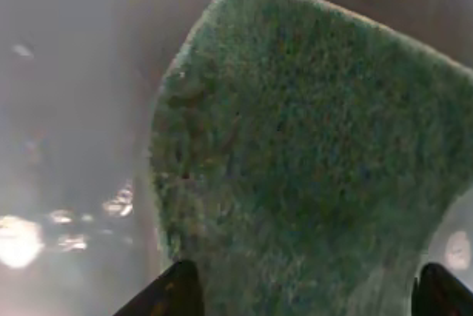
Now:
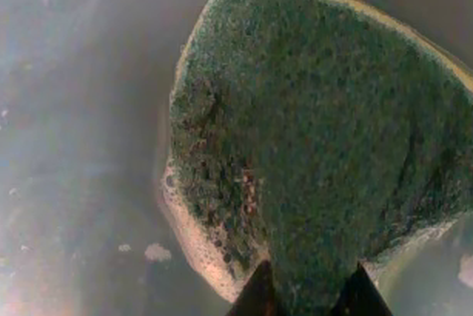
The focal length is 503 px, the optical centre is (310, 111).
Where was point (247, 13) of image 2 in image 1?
[249, 12]
